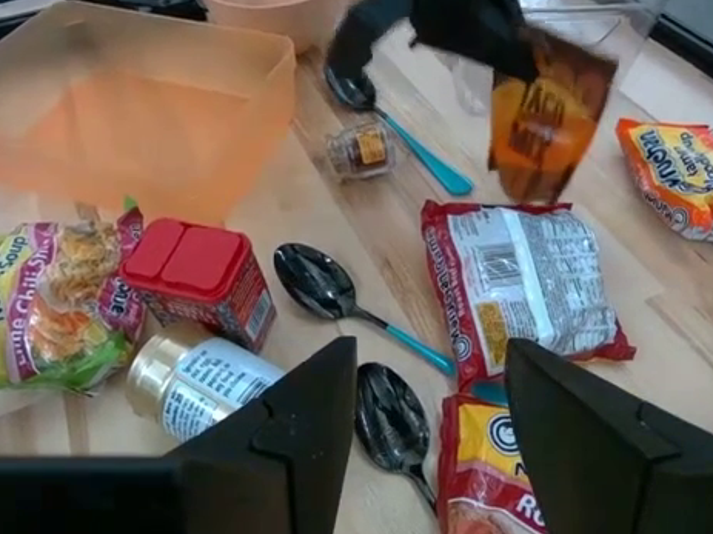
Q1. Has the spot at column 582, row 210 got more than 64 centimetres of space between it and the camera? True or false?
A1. false

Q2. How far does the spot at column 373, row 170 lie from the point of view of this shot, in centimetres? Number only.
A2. 40.9

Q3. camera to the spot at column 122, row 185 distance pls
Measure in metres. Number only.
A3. 0.373

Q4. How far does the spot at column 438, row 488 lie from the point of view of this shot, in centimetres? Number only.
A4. 26.5

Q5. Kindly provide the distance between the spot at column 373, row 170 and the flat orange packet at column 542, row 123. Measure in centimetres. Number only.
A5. 13.9

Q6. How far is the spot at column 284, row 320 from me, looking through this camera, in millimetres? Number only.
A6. 350

